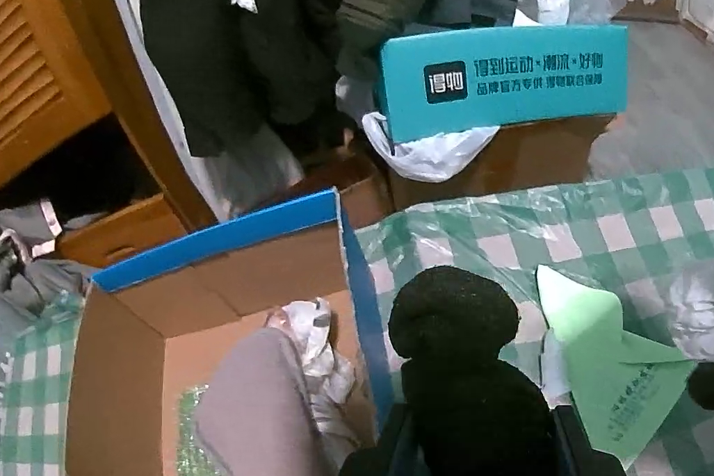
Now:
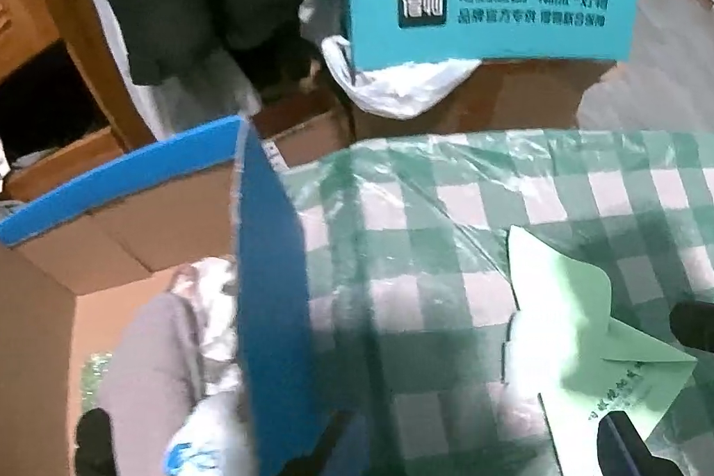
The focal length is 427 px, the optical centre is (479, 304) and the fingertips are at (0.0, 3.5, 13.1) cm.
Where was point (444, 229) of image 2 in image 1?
[485, 271]
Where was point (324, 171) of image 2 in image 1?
[384, 231]
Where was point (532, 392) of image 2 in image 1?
[564, 392]
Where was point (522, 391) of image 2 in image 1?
[556, 392]
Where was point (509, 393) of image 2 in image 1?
[546, 394]
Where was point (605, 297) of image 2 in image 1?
[617, 315]
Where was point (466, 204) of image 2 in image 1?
[501, 251]
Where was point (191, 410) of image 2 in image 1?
[307, 419]
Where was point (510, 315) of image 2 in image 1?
[543, 333]
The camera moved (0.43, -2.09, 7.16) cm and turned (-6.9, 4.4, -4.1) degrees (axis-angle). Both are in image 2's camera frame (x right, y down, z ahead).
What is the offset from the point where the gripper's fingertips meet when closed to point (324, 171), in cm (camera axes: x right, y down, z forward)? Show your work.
Same point in image 1: (384, 231)
Lens distortion: too large to triangulate
Depth ≈ 27.4 cm
Right of the camera ≈ -10.8 cm
Down from the camera ≈ -9.3 cm
From the fingertips = (right, down, depth) - fingertips = (-10.8, -9.3, 27.4) - (0.0, 3.5, 13.1) = (-10.8, -12.8, 14.3) cm
Would closing now pinch that exact spot? no
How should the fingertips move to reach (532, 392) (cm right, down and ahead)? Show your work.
Same point in image 1: (564, 392)
Lens distortion: small
With the camera's turn undone = (564, 392) rotated by (6.9, -4.4, 4.1) degrees = (525, 343)
Shift in y = 343 - 392 = -49 px
Pixels from centre = 343 - 304 = 39 px
Depth = (focal length * move down - pixels from centre * move ahead) / shift = (427 * (-2.09) - 39 * 7.16) / (-49) = (-892.43 - 279.24) / (-49) = -1171.67 / (-49) = 23.9 cm
Right of the camera = (x - centre x) * depth / focal length = (532 - 479) * 23.9 / 427 = 3.0 cm
Down from the camera = (y - centre y) * depth / focal length = (392 - 304) * 23.9 / 427 = 4.9 cm
From the fingertips = (right, down, depth) - fingertips = (3.0, 4.9, 23.9) - (0.0, 3.5, 13.1) = (3.0, 1.4, 10.8) cm
Would closing now pinch that exact spot? no
